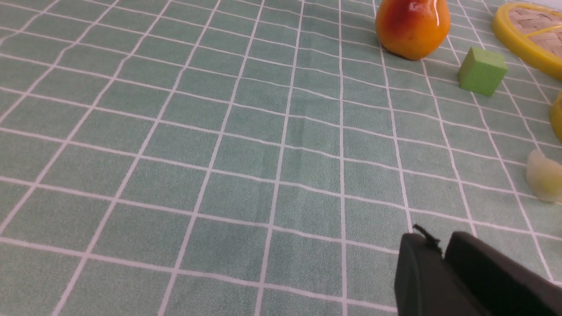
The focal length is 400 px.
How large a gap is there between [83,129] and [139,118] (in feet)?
0.127

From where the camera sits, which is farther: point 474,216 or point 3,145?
point 474,216

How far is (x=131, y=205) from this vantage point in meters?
0.243

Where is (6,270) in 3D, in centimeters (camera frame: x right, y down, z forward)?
(-14.0, 5.4, 20.0)

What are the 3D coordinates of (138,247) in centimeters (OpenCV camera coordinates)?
(-8.2, 4.7, 22.4)

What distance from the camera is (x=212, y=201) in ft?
0.847

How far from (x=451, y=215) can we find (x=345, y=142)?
9.8 centimetres

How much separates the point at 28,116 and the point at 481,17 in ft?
2.021

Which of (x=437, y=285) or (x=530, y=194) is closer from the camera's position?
(x=437, y=285)

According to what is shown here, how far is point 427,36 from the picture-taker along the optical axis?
1.370ft

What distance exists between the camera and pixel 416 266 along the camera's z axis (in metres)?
0.097

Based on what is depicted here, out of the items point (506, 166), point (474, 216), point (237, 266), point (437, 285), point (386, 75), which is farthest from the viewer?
point (386, 75)

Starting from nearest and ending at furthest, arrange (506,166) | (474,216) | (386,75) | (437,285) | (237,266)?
(437,285) < (237,266) < (474,216) < (506,166) < (386,75)

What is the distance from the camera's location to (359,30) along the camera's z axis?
1.589 feet

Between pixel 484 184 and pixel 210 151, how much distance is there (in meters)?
0.224

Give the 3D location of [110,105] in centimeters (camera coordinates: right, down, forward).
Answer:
(-13.2, -4.5, 30.5)

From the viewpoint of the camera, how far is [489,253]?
10.2cm

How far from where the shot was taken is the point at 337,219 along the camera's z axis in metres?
0.270

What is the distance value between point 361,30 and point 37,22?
0.343 m

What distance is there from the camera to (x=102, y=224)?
0.230 metres

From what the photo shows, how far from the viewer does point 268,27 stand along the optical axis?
44.1cm

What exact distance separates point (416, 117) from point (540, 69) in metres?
0.250

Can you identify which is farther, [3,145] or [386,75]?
[386,75]
